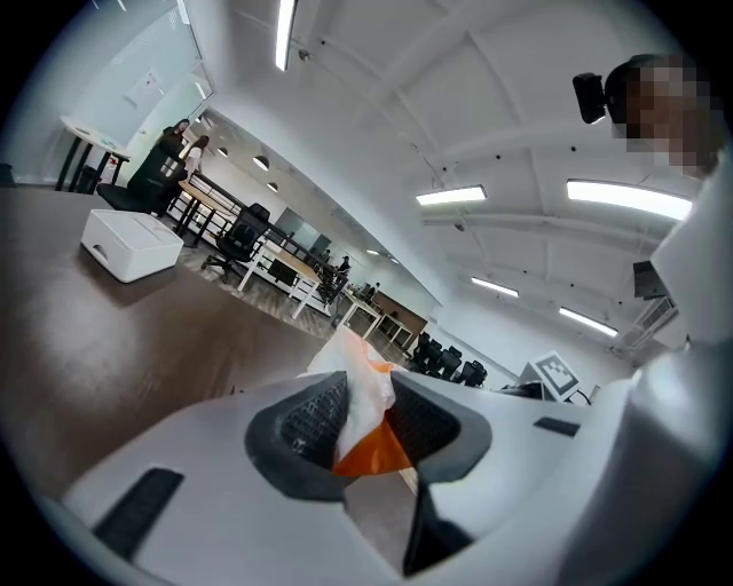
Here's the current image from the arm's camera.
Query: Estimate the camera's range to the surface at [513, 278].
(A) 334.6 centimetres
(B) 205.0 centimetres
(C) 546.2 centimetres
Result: A
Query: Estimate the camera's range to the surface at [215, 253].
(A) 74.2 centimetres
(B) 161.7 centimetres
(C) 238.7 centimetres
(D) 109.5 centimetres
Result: C
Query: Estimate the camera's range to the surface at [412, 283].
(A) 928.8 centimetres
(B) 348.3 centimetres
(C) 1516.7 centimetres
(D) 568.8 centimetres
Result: D
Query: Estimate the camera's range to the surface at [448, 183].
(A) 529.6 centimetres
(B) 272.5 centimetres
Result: B
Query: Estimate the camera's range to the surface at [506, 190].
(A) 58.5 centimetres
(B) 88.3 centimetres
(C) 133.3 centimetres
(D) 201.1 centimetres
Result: D
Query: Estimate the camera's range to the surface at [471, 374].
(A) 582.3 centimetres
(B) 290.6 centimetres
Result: B
